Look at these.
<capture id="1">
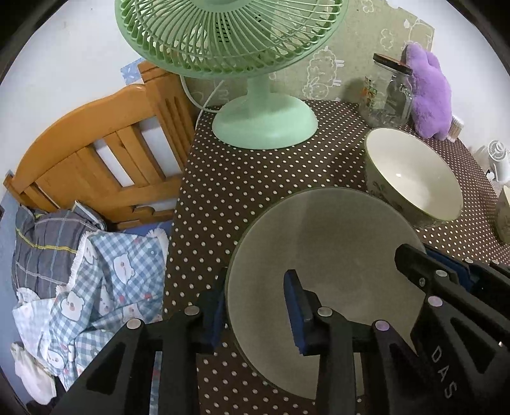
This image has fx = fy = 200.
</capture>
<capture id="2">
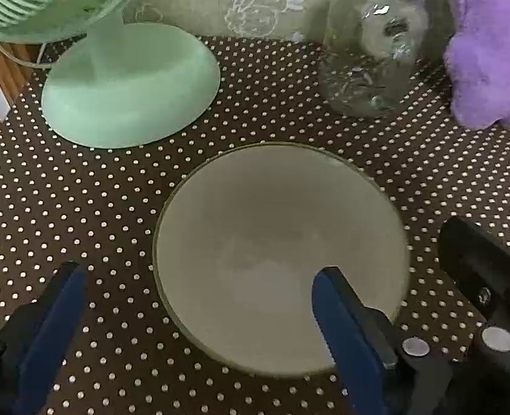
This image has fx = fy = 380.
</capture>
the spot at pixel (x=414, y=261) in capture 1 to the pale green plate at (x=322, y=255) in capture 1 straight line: 6.7 cm.
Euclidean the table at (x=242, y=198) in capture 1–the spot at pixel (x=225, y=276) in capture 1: 12.2 cm.
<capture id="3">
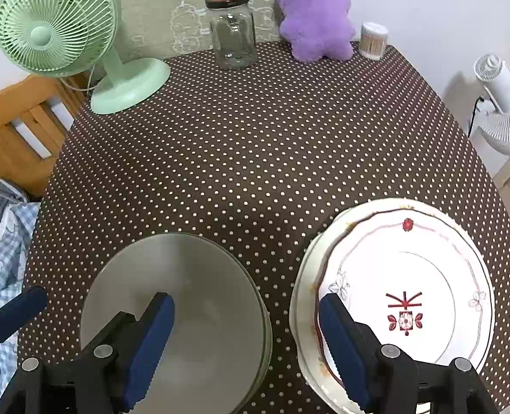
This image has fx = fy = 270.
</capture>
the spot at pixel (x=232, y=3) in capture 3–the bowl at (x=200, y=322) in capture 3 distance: 42.0 cm.
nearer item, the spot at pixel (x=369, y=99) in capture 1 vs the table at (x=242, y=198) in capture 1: The table at (x=242, y=198) in capture 1.
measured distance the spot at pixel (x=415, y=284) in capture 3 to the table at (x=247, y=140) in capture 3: 25.6 cm.
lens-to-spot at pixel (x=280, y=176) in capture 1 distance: 22.3 cm.
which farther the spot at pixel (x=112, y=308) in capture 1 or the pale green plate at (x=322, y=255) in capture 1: The spot at pixel (x=112, y=308) in capture 1.
